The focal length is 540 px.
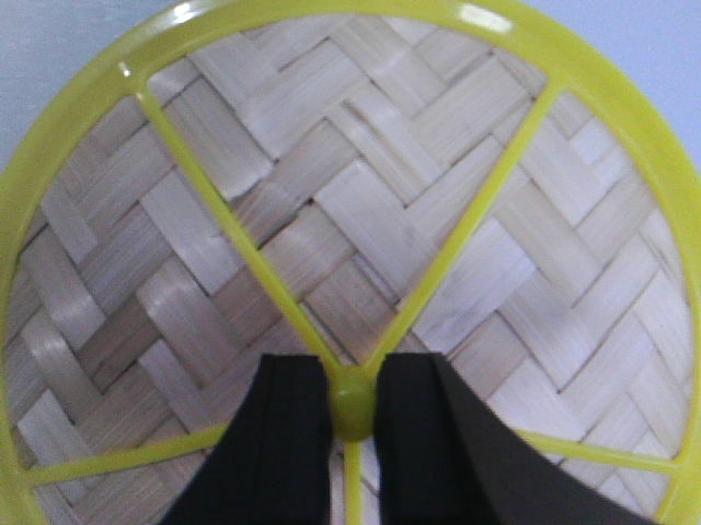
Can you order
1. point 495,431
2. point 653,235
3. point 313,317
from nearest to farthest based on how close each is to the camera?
point 495,431 → point 313,317 → point 653,235

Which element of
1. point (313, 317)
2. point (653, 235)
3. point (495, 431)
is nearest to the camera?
point (495, 431)

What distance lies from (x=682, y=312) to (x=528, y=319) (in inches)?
2.02

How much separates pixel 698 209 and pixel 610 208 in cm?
3.0

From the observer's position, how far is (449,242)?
0.445 feet

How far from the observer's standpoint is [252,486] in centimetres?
7.8

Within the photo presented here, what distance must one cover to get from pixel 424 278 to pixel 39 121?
107 millimetres

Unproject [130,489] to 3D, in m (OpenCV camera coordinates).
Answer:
(-0.056, 0.062, 0.142)

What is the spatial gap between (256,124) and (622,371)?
119 millimetres

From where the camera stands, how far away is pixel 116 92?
0.140 m

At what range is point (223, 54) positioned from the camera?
14.0 centimetres

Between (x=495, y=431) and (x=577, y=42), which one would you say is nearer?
(x=495, y=431)

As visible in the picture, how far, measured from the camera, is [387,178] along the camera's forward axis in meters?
0.136

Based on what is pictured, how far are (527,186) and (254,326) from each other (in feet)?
0.259

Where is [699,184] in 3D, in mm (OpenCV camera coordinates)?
(102, -19, 157)

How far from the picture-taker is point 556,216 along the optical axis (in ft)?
0.471

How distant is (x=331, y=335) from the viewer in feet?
0.435

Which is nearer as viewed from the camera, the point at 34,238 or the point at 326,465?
the point at 326,465

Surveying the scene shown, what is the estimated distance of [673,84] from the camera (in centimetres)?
17.3

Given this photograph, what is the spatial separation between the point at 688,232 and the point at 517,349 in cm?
6.4

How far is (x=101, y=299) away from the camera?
0.140m

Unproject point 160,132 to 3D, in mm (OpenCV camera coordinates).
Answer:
(-48, -30, 138)

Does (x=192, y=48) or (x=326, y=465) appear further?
(x=192, y=48)
